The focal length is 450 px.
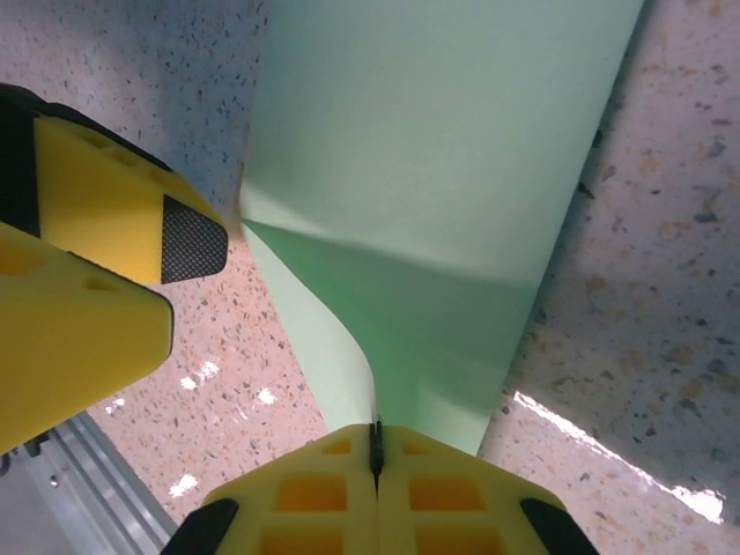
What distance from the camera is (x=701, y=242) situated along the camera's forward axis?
0.268ft

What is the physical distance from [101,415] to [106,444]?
0.76 inches

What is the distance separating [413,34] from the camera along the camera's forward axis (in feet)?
0.354

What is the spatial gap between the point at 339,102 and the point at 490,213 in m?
0.054

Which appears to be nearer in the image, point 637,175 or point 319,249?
point 637,175

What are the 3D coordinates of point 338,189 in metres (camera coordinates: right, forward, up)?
(-0.010, 0.130, 0.027)

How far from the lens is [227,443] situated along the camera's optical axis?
0.192 m

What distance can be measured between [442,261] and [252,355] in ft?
0.294

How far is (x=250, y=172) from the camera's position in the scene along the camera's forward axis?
15.1cm

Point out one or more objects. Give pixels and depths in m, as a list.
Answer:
- green paper (439, 150): 0.109 m

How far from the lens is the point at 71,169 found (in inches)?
5.07

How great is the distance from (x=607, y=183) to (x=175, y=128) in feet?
0.506

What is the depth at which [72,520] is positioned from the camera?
342mm

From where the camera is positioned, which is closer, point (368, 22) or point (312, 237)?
point (368, 22)

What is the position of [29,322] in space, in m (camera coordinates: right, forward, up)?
(-0.053, 0.070, -0.006)

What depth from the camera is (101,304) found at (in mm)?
79

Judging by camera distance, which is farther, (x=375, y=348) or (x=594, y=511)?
(x=375, y=348)

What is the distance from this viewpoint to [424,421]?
0.125 metres
